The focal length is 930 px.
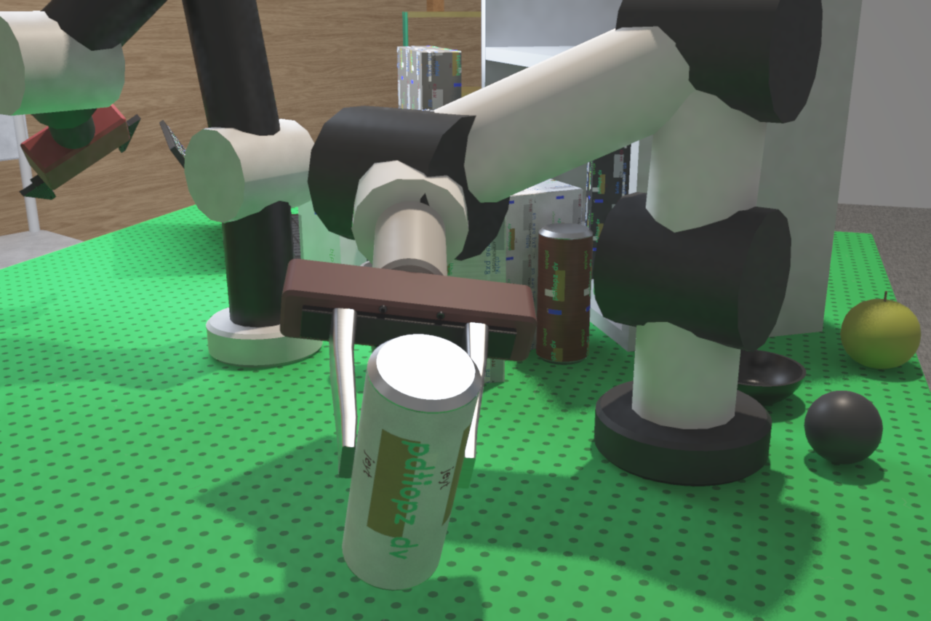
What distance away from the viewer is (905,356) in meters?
0.89

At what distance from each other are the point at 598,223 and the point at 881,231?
12.998 ft

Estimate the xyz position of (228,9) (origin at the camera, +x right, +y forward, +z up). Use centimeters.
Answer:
(-21.9, 86.2, 27.8)

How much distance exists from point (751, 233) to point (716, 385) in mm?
124

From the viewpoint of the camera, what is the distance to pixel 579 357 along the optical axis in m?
0.93

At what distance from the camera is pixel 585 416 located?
813 millimetres

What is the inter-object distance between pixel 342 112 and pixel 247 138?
202 millimetres

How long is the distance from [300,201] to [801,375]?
19.86 inches

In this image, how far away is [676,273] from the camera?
0.66 meters

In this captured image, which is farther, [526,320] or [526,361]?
[526,361]

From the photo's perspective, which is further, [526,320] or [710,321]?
[710,321]

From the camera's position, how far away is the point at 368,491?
0.45 meters

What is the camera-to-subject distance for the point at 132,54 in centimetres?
324.5

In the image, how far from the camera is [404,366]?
1.389 ft

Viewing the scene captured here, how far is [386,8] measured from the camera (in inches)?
162.25

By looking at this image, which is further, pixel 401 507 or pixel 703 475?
pixel 703 475

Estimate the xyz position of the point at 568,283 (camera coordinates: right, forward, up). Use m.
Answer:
(0.099, 0.900, 0.026)
